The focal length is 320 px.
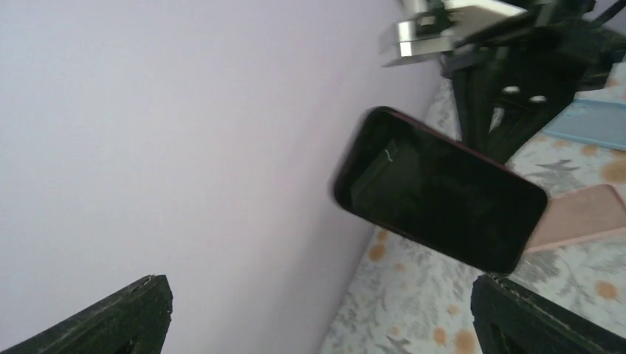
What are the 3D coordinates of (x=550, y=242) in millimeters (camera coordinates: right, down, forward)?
(340, 95, 455)

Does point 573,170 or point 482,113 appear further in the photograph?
point 573,170

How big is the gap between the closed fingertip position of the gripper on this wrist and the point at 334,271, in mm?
587

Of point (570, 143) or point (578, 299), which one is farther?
point (570, 143)

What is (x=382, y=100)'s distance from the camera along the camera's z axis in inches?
28.50

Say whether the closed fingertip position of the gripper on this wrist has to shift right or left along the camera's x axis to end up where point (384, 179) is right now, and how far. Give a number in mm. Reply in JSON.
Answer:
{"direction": "right", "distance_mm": 45}

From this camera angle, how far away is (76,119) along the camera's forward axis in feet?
1.333

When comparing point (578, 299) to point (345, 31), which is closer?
point (578, 299)

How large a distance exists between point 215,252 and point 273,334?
197mm

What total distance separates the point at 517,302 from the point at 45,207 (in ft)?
1.625

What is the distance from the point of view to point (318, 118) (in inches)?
24.48

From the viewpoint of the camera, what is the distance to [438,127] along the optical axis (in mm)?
755

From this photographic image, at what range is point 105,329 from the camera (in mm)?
67

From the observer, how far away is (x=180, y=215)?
1.576ft

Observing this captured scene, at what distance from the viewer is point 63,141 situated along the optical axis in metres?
0.400

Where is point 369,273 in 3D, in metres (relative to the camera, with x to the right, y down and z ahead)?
(0.113, 0.199, 0.654)

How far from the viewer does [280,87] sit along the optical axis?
1.878 feet

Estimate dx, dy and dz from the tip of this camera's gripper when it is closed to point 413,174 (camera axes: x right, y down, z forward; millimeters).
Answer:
(64, -36, 119)

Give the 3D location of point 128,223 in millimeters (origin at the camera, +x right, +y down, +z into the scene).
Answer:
(-259, 65, 442)

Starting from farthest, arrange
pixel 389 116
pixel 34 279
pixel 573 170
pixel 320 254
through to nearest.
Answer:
pixel 320 254 → pixel 573 170 → pixel 34 279 → pixel 389 116

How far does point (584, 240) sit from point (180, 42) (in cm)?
63.8

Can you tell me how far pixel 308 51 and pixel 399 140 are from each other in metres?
0.454

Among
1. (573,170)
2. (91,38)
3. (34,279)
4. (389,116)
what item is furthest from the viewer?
(573,170)

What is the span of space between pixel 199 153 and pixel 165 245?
0.145m

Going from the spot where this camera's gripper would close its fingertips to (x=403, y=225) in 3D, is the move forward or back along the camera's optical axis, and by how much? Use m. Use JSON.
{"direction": "forward", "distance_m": 0.124}

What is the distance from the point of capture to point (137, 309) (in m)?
0.078

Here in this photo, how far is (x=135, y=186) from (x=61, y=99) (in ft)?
0.456
